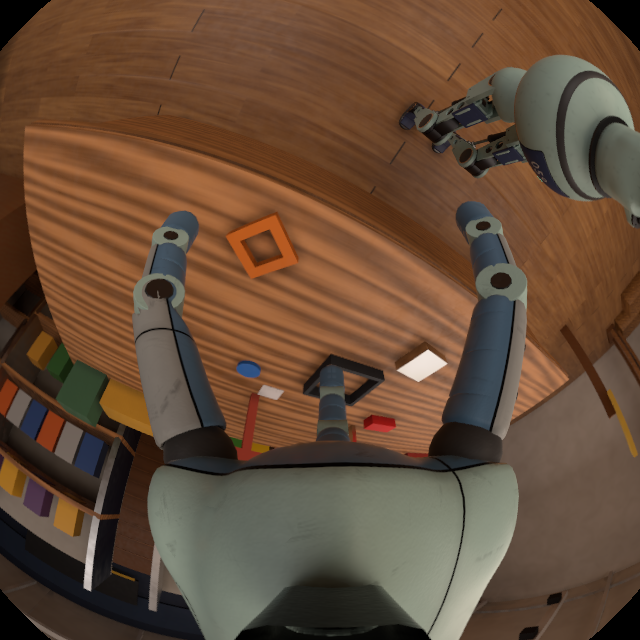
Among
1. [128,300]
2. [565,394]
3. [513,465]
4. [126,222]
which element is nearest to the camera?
[126,222]

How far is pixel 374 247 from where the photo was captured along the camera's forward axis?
0.444m

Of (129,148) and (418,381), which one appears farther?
(418,381)

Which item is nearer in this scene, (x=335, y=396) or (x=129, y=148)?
(x=335, y=396)

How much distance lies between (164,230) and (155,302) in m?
0.044

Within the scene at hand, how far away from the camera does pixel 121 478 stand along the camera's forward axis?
962mm

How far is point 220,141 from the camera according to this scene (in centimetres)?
64.6

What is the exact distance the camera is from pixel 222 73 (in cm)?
69.0

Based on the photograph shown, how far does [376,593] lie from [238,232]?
1.494ft

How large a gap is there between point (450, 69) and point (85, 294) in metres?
1.699

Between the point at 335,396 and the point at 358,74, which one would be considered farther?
the point at 358,74

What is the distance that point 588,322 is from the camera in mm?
1721

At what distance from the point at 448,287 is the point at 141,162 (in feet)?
2.188

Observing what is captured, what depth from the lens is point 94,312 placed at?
1.830 feet

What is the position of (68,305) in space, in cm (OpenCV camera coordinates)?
(-83.3, -4.8, 53.6)

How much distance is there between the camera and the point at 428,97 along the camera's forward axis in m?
0.765

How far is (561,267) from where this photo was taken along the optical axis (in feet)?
4.326

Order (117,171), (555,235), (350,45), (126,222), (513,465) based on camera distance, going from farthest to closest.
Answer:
(513,465), (555,235), (350,45), (126,222), (117,171)

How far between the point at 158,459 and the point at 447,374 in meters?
3.957

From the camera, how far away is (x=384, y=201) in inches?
45.80

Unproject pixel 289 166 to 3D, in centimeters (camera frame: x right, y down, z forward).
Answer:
(-10.2, -51.5, 73.4)

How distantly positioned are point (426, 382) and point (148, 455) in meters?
3.938

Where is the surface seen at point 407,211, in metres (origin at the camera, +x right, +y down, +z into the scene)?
(0.462, -0.573, 1.193)
